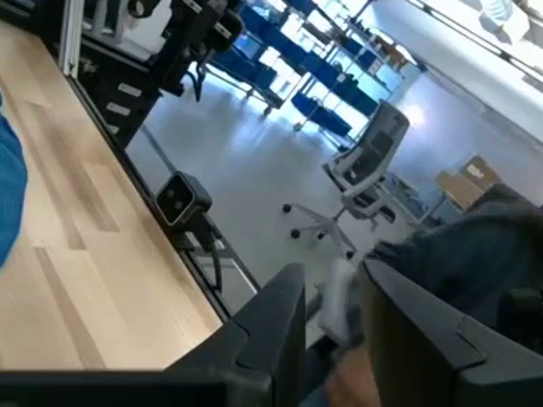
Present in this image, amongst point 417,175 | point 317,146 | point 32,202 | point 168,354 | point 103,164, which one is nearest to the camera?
point 168,354

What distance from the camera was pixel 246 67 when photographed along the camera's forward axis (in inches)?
168.06

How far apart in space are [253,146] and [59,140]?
3375mm

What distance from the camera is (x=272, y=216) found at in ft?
9.610

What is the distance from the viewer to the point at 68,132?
20.22 inches

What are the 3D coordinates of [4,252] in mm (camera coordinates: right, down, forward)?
(-180, 33, 309)

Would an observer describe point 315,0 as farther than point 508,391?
Yes

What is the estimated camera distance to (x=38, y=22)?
680mm

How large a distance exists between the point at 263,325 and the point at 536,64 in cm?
472.0

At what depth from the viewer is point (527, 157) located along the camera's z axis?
3.836 meters

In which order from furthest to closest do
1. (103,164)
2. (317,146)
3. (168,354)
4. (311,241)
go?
1. (317,146)
2. (311,241)
3. (103,164)
4. (168,354)

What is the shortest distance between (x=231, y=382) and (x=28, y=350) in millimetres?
279

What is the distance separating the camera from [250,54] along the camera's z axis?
13.876 ft

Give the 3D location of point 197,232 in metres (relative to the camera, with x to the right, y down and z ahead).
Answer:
(-0.075, 0.030, 0.467)

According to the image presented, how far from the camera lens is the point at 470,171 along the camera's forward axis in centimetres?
356.3

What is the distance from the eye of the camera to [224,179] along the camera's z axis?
113.55 inches

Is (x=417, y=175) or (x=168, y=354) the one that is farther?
(x=417, y=175)

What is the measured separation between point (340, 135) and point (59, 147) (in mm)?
4330

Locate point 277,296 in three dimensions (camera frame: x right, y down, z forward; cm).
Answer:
(0.1, 1.7, 8.4)

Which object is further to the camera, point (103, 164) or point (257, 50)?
point (257, 50)

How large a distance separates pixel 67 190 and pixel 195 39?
446mm

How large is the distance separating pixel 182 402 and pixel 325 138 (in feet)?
15.683

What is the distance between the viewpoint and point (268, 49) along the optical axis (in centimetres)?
426.2
